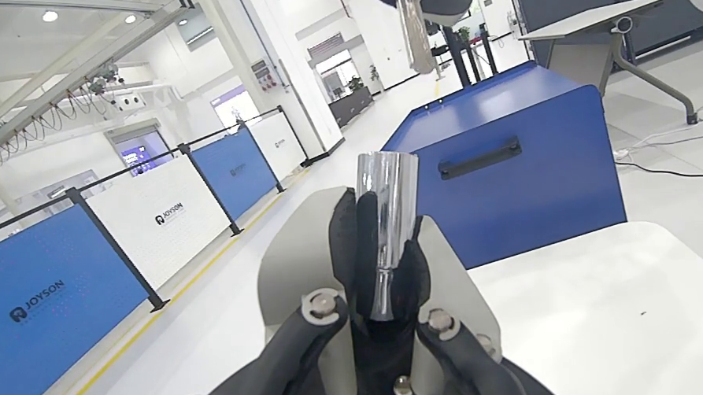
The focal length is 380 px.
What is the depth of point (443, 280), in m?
0.103
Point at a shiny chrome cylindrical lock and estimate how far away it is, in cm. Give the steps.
Location: (388, 175)
Edge pixels: (380, 320), (388, 152)
Span in pixels = sqrt((388 - 380)^2 + (320 - 152)^2) = 168 px
Real span: about 5.0 cm
Distance from the camera = focal length * real span / span in pixels = 380 * 5.0 / 168 = 11.3 cm
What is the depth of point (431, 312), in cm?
9.3
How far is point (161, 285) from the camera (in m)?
3.386
